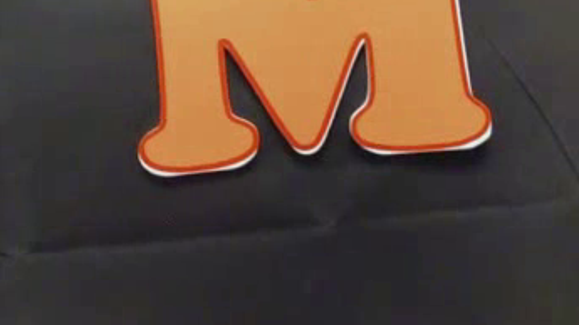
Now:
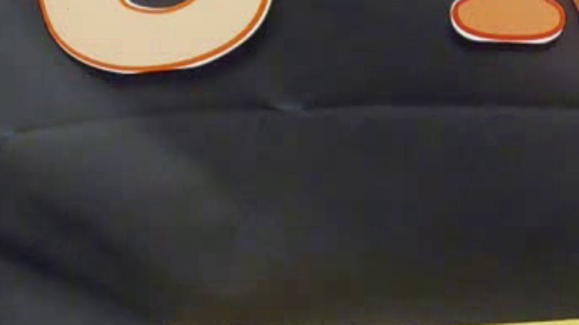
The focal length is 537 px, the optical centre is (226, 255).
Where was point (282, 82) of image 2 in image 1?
[6, 230]
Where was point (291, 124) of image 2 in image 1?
[19, 264]
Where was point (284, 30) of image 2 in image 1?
out of view
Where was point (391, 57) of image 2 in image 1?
[93, 196]
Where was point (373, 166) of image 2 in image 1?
[96, 298]
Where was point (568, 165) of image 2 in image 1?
[293, 280]
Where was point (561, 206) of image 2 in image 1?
[296, 320]
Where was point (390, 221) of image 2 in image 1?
out of view
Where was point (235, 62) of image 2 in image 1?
out of view
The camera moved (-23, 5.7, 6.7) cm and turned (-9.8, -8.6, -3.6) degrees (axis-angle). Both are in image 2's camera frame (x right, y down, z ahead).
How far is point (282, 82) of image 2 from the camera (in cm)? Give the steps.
Match in image 1: (6, 230)
Lens distortion: too large to triangulate
Depth ≈ 56.6 cm
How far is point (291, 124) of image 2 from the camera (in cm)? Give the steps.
Match in image 1: (19, 264)
Lens distortion: too large to triangulate
Depth ≈ 59.0 cm
